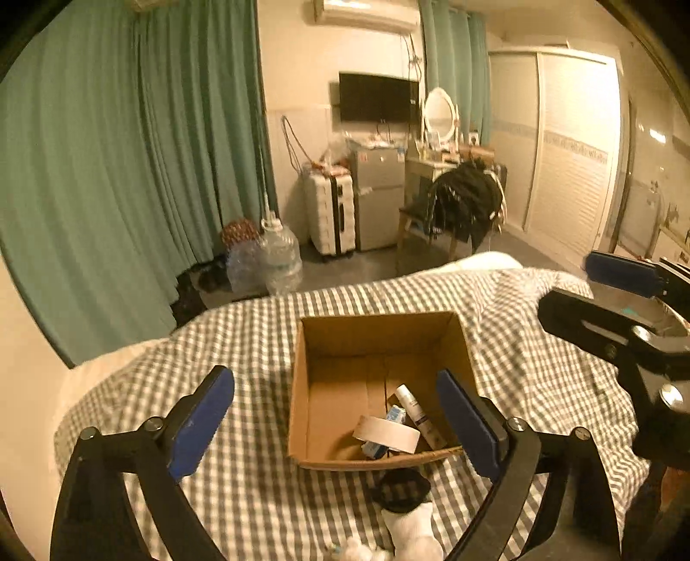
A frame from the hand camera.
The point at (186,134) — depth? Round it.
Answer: around 150 centimeters
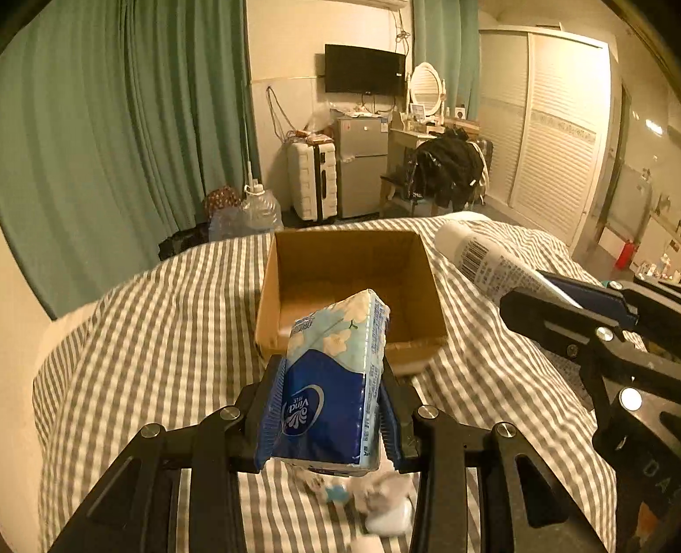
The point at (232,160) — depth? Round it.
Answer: around 196 centimeters
